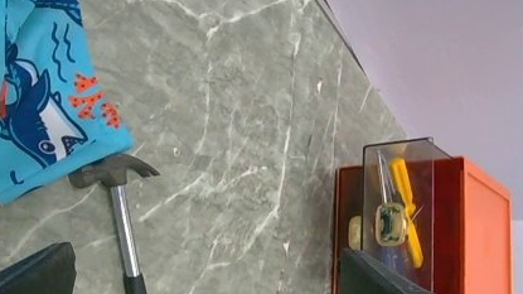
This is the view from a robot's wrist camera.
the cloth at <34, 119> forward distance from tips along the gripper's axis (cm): 14.5
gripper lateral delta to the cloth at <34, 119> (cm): 11.2 to the left
